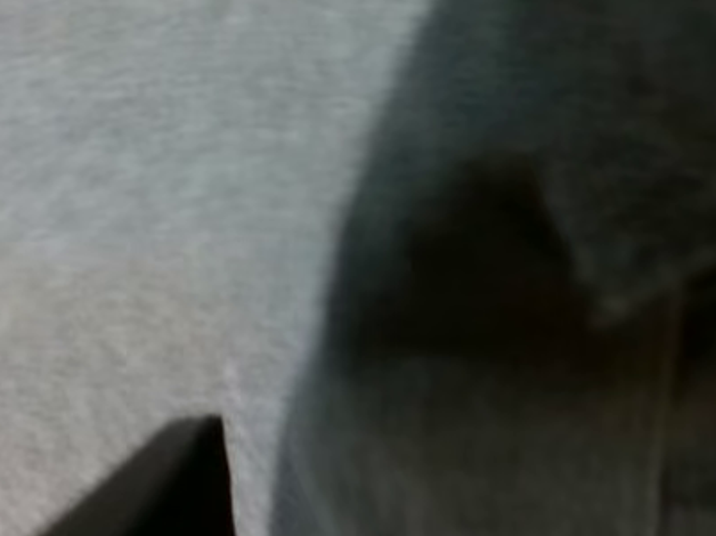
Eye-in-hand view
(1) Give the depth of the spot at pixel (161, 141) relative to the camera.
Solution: Looks like 28.6 centimetres.
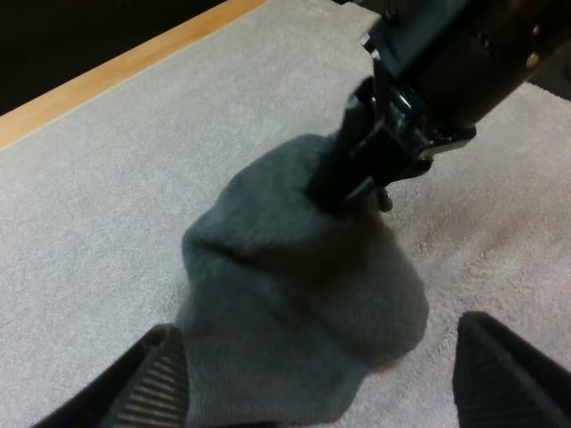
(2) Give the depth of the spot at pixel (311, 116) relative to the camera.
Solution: Looks like 60.4 centimetres.
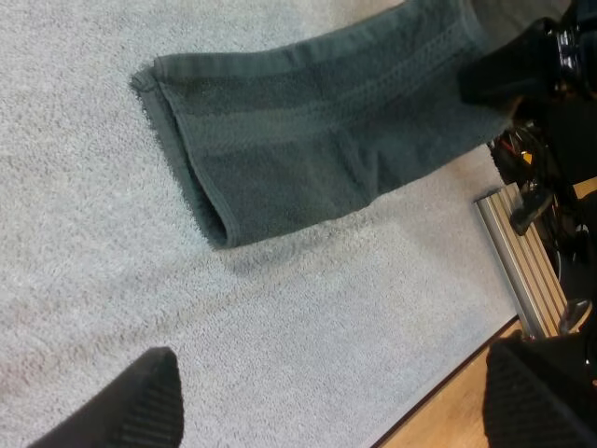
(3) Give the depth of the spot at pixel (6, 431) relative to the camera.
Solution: Looks like 25.8 centimetres.
